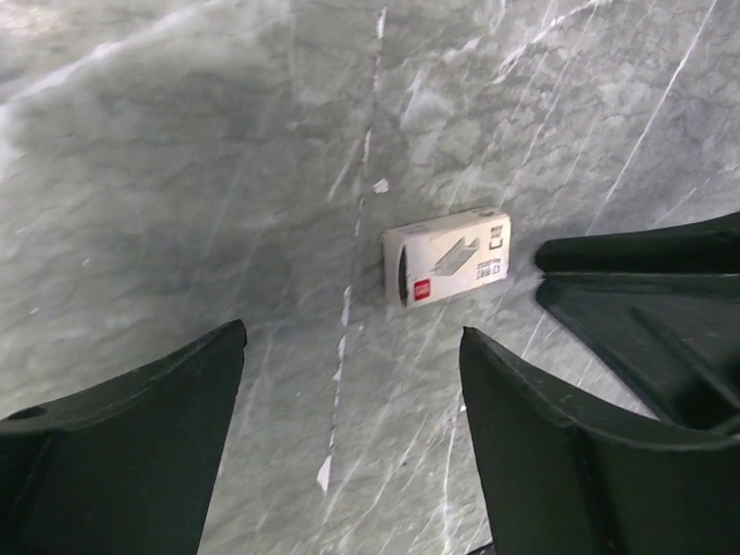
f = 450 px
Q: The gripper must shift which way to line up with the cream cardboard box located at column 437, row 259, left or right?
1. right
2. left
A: 1
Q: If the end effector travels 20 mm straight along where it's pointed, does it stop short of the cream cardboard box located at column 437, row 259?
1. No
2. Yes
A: 2
